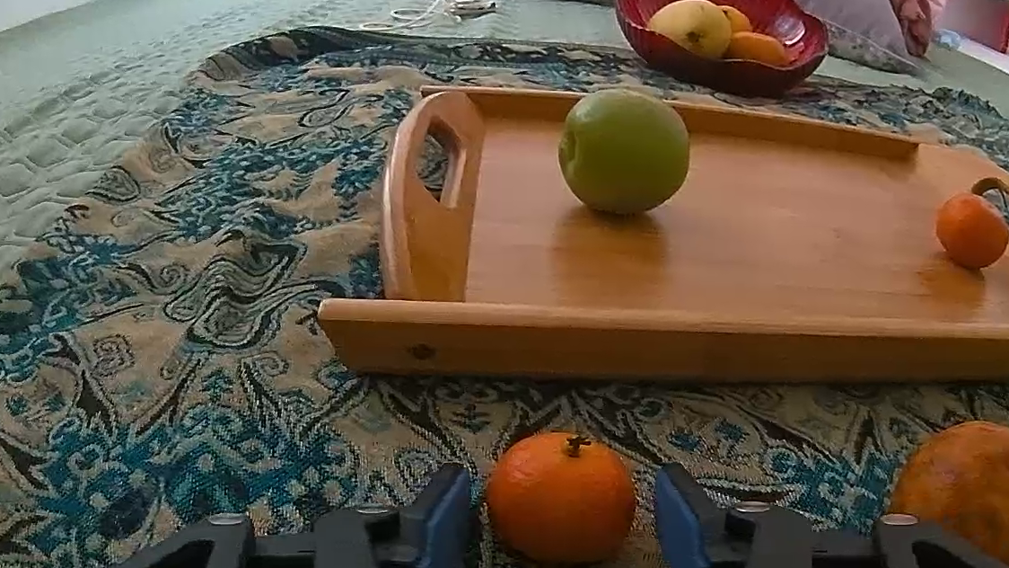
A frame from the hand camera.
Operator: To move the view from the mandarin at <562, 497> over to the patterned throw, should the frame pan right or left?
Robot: left
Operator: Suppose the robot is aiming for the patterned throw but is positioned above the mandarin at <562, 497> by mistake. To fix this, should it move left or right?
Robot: left
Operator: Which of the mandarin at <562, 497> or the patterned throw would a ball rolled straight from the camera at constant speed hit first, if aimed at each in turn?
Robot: the mandarin
